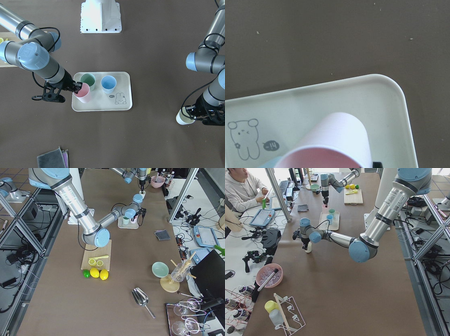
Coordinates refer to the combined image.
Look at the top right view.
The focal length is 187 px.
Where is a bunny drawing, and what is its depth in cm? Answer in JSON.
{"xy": [243, 139], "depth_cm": 29.0}
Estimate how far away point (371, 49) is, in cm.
23.1
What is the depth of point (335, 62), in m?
0.244
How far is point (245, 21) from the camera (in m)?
0.276
